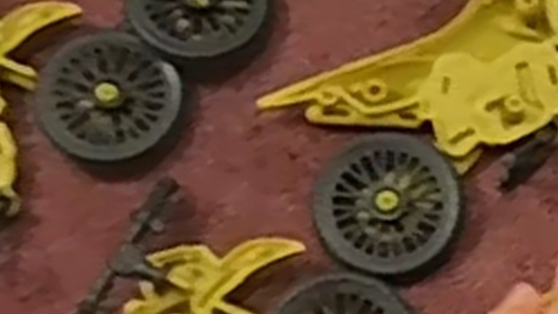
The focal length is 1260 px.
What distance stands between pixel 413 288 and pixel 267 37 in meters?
0.083

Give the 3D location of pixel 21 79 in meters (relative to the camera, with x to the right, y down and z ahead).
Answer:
(-0.067, -0.020, 0.340)

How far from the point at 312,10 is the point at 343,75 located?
0.029 metres

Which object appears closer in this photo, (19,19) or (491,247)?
(491,247)

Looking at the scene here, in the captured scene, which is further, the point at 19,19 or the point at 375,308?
the point at 19,19

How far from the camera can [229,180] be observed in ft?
1.080

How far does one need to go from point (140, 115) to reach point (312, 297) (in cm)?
6.8

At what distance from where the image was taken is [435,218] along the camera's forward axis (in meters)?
0.310

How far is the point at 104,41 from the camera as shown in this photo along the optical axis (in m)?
0.340

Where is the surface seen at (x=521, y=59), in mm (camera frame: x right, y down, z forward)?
(63, -26, 324)

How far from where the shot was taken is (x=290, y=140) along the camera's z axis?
33.2cm

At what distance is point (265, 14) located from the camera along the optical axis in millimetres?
343

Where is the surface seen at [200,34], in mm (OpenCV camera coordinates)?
(-21, -32, 339)

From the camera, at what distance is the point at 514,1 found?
1.079ft

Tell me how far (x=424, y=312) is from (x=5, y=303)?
105mm

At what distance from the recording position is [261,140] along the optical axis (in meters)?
0.333

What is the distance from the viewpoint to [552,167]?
0.316 metres

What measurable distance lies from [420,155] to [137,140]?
73 millimetres

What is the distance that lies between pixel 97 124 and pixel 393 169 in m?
0.078

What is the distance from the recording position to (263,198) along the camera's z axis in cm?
32.6
